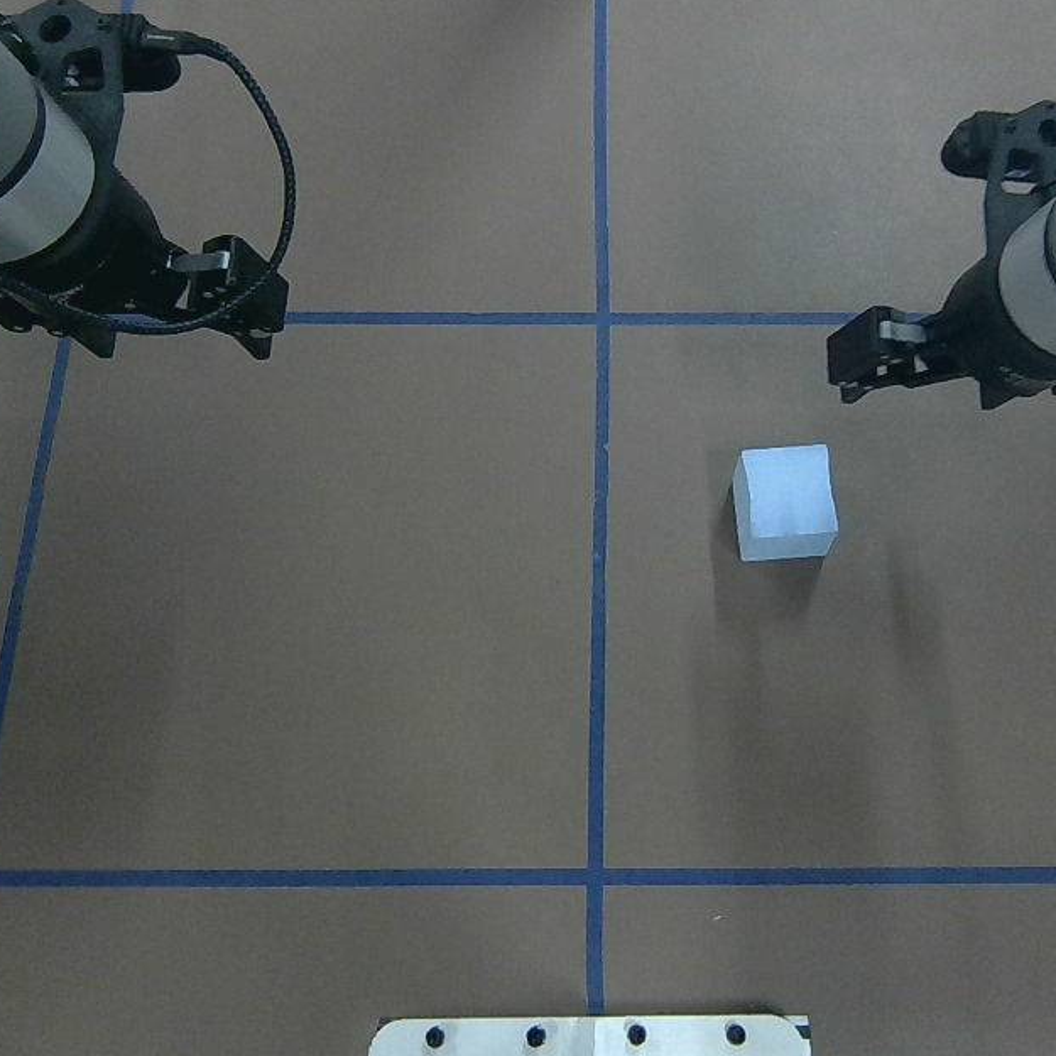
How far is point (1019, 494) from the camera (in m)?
0.854
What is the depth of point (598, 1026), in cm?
70.3
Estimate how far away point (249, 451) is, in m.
0.858
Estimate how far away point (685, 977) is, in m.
0.739
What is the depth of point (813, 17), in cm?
100.1
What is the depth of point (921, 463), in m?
0.859
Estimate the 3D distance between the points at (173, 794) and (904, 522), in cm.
52.9
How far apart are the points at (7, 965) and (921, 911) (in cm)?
57.4
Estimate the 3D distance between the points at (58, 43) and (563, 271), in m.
0.438
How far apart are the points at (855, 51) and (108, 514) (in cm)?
69.3
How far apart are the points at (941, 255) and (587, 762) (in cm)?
47.4
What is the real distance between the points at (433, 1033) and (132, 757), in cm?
26.7
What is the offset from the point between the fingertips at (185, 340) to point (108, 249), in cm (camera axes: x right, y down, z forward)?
2.3, -2.5, -15.0
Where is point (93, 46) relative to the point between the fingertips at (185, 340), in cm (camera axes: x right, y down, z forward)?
1.2, -11.8, -14.0
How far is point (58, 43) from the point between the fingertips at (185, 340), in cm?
18.4
